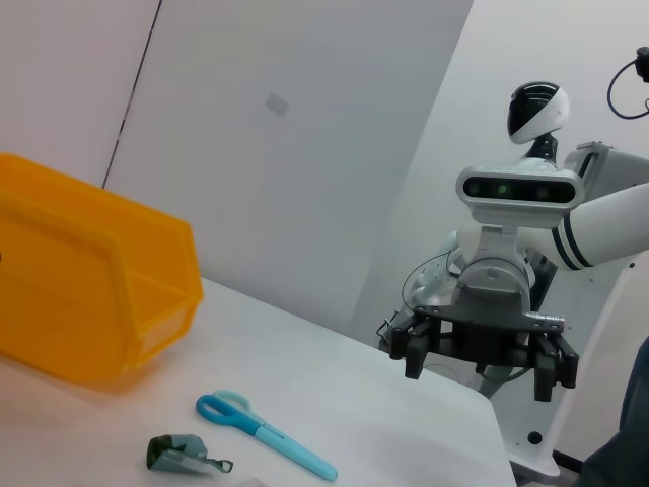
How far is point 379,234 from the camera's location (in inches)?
33.96

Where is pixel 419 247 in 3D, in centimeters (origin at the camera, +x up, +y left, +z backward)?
(-0.5, -41.6, -252.8)

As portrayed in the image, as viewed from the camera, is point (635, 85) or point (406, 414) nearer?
point (406, 414)

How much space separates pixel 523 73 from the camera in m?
2.383

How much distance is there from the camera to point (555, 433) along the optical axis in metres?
2.034

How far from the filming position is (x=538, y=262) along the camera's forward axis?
198.0 centimetres

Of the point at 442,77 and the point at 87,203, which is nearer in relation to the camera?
the point at 87,203

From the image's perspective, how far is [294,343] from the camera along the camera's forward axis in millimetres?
726

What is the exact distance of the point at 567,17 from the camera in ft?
7.698

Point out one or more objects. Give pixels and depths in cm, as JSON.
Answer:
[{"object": "scissors", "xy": [265, 433], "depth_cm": 47.4}, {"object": "yellow bin", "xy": [91, 294], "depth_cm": 43.6}, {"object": "wrapper", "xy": [181, 453], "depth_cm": 39.0}]

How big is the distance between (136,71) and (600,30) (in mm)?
2062

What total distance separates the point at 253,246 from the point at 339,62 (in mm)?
279

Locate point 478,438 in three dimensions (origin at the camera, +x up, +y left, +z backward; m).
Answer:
(-0.200, -0.166, -0.645)

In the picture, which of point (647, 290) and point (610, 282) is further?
point (647, 290)

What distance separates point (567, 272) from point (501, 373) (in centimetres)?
39.2

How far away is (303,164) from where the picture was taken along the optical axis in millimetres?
853

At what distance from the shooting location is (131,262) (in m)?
0.561

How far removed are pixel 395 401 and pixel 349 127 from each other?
0.374 meters
